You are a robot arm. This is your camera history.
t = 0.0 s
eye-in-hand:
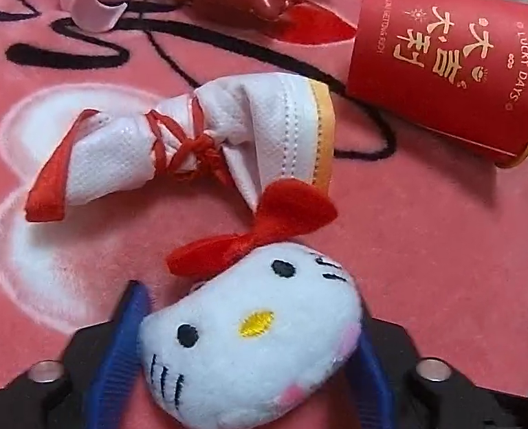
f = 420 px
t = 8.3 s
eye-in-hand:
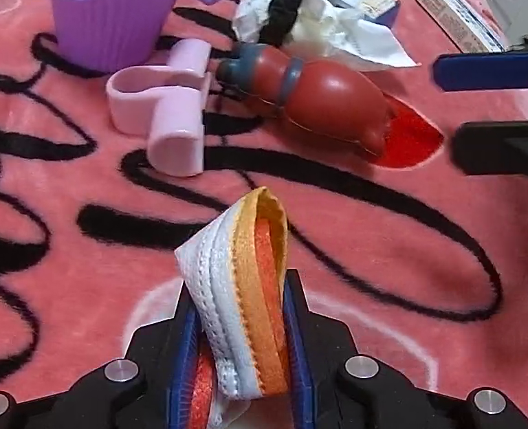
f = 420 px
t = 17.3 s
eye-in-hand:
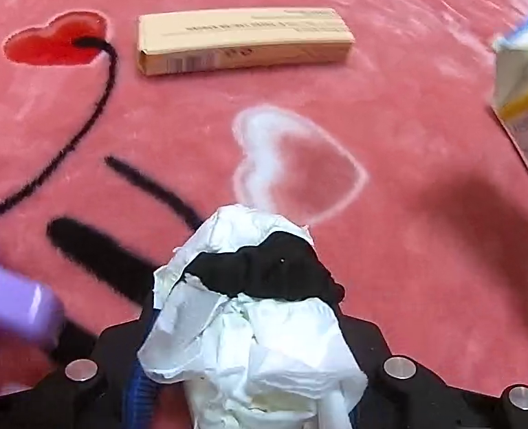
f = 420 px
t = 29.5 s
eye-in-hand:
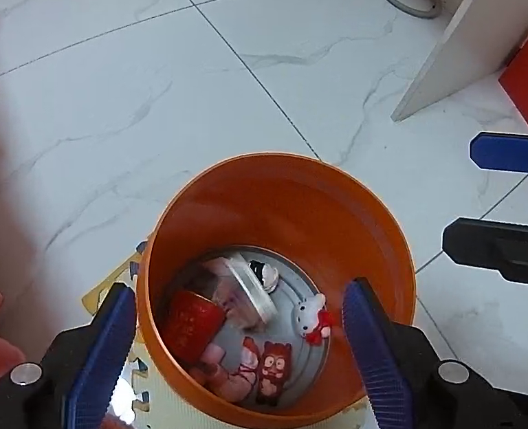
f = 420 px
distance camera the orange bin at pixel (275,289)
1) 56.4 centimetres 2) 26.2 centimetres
1

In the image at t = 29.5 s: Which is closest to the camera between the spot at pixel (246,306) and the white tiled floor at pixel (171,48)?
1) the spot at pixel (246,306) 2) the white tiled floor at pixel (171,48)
1

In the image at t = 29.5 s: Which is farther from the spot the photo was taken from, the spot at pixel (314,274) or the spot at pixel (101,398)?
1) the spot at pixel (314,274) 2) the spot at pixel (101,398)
1

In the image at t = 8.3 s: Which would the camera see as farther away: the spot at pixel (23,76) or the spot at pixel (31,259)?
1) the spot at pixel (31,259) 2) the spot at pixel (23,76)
2

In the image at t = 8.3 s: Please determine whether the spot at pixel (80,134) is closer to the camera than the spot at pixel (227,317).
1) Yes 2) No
2

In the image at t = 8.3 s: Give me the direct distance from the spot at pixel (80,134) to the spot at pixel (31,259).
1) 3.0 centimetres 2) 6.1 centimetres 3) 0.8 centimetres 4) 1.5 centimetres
2

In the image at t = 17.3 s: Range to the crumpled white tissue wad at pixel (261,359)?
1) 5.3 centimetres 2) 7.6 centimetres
2

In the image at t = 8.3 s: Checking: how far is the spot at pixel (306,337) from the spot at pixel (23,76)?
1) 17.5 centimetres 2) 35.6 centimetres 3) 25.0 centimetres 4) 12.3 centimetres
1

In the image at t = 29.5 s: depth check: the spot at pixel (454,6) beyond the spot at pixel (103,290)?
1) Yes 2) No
1

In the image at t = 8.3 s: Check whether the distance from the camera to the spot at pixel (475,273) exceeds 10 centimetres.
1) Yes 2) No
1

